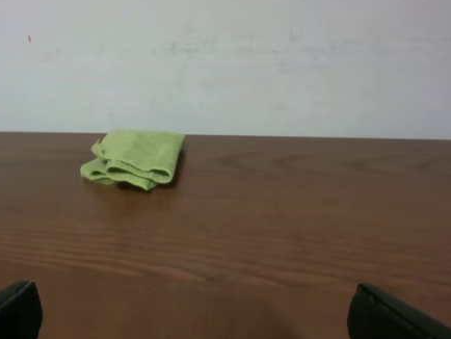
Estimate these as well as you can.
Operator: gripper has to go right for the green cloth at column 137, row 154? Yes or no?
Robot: No
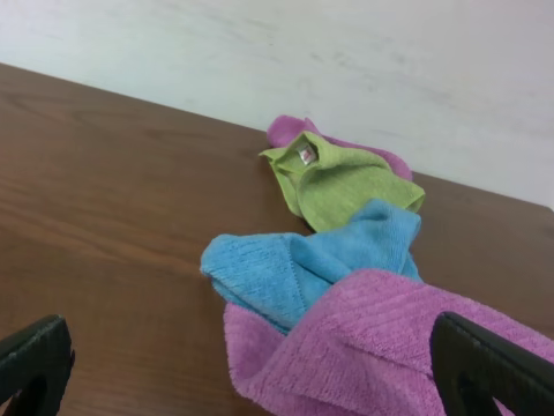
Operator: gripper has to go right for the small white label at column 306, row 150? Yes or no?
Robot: Yes
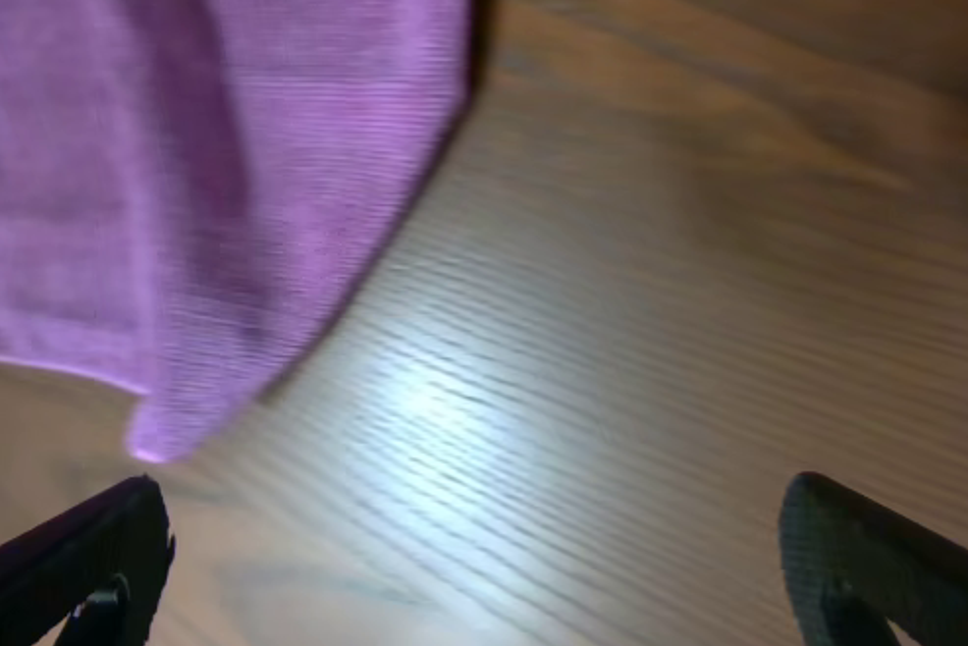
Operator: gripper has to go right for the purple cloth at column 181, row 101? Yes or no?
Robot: No
